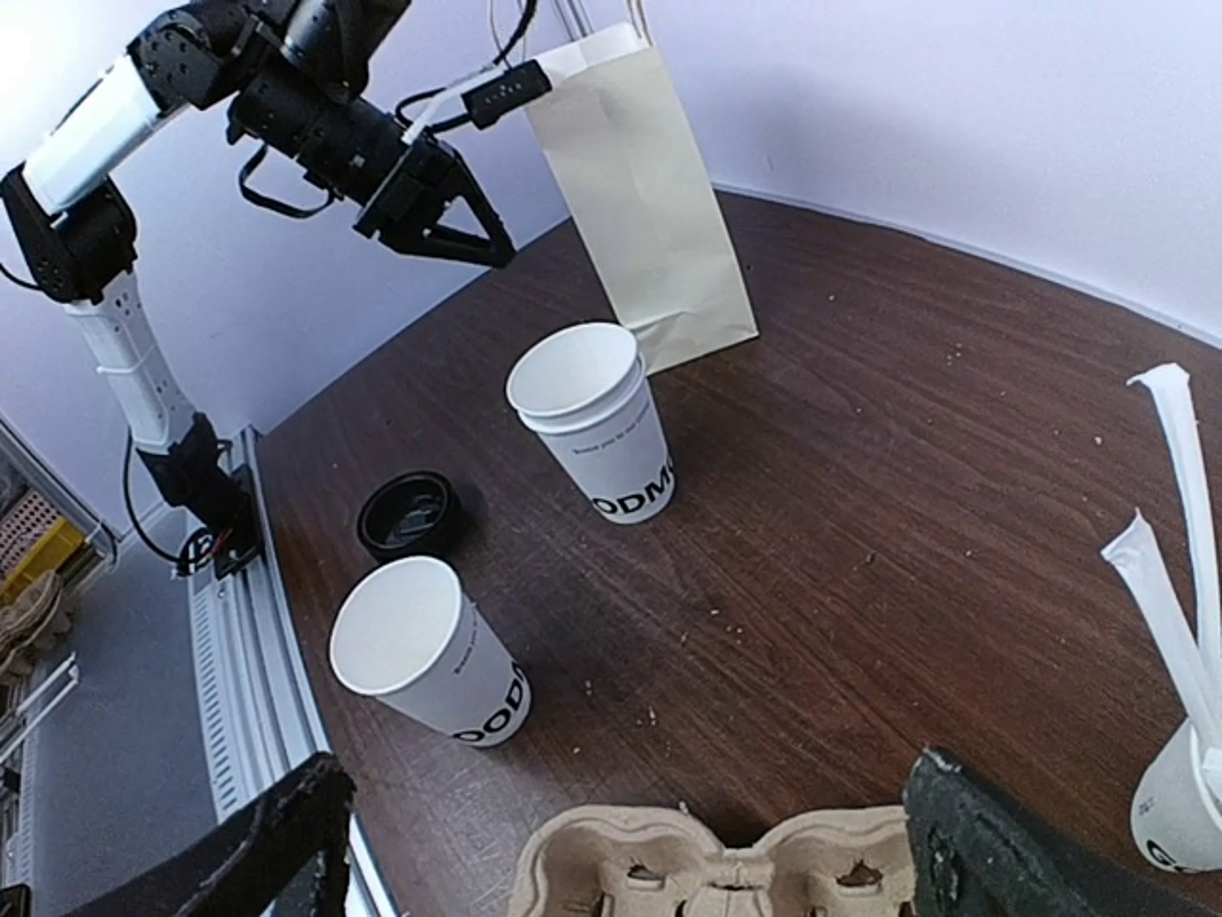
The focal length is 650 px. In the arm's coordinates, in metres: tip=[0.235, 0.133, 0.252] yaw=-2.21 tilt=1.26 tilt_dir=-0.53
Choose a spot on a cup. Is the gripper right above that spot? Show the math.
Cup: at (413, 644)
Where the gripper would land: below the picture
Gap right in the picture ≈ -0.162 m
Gap up in the picture ≈ 0.132 m
Picture right, in the arm's axes = (cos(yaw), sin(yaw)) = (cos(-2.21), sin(-2.21)) = (-0.597, -0.803)
Picture up, in the arm's axes = (-sin(yaw), cos(yaw)) = (0.803, -0.597)
Move = gap right × picture right + gap up × picture up = -0.162 × (-0.597, -0.803) + 0.132 × (0.803, -0.597) = (0.203, 0.051) m
New position = tip + move = (0.235, 0.133) + (0.203, 0.051) = (0.438, 0.184) m
Length of the move = √(0.203² + 0.051²) = 0.209 m
Lined up (within 0.02 m)? 0.209 ≥ 0.02, so no
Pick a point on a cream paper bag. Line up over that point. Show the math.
Cream paper bag: at (613, 132)
Where the gripper would land: below the picture
Gap right in the picture ≈ -0.012 m
Gap up in the picture ≈ 0.448 m
Picture right, in the arm's axes = (cos(yaw), sin(yaw)) = (cos(-2.21), sin(-2.21)) = (-0.597, -0.803)
Picture up, in the arm's axes = (-sin(yaw), cos(yaw)) = (0.803, -0.597)
Move = gap right × picture right + gap up × picture up = -0.012 × (-0.597, -0.803) + 0.448 × (0.803, -0.597) = (0.367, -0.258) m
New position = tip + move = (0.235, 0.133) + (0.367, -0.258) = (0.602, -0.125) m
Length of the move = √(0.367² + (-0.258)²) = 0.449 m
Lined up to begin with (within 0.02 m)? 0.449 ≥ 0.02, so no
